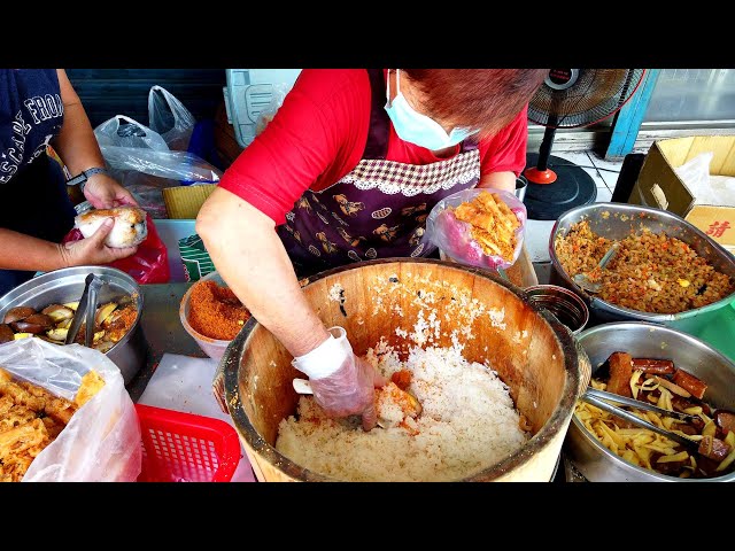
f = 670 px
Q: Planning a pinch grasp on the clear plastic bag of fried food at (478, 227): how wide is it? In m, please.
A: 0.149 m
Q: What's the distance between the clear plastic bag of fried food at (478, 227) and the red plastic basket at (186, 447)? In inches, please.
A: 20.9 in
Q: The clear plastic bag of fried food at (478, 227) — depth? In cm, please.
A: 101.3 cm
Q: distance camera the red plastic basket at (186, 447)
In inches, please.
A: 36.5 in
